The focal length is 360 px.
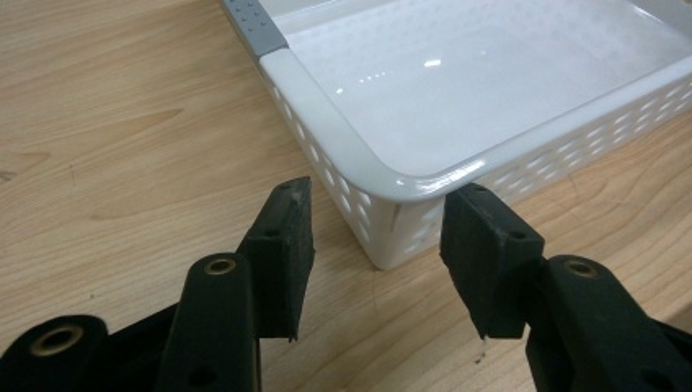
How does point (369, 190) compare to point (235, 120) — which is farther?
point (235, 120)

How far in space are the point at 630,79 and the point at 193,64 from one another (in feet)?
0.903

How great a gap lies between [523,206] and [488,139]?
43mm

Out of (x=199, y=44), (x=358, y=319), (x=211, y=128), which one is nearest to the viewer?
(x=358, y=319)

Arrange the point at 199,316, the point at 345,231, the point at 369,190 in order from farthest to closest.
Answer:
1. the point at 345,231
2. the point at 369,190
3. the point at 199,316

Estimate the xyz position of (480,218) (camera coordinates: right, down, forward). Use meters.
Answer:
(0.032, 0.005, 0.083)

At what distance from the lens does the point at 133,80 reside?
8.57 inches

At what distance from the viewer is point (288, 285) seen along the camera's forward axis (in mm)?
78

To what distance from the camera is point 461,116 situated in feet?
0.667

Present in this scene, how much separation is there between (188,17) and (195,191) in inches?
5.84

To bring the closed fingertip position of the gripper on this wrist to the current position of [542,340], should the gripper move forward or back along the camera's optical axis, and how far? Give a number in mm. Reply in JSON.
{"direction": "back", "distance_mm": 42}

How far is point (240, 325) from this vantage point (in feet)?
0.185

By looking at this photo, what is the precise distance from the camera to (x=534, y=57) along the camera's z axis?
0.228 metres

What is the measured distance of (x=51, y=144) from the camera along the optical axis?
194 millimetres

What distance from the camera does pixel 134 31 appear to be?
0.242 m

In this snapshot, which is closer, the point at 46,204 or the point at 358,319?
the point at 358,319

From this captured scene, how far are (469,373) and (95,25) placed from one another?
0.311 meters

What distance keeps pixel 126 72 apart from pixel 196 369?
0.233m

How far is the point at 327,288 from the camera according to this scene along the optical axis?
0.154m

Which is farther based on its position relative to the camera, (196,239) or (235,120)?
(235,120)

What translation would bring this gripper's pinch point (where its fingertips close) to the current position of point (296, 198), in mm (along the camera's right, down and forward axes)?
(-23, -7, -20)

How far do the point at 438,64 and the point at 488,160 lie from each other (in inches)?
5.61

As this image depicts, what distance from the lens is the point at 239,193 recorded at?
178 mm

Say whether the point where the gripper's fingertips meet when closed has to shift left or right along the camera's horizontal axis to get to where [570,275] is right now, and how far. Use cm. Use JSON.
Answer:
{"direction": "right", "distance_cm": 3.4}

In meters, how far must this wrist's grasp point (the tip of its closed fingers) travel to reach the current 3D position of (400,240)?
0.018

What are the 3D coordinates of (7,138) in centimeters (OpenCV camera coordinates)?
(-18.8, -3.2, 19.6)

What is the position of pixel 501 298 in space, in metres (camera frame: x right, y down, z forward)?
(0.034, 0.022, 0.078)
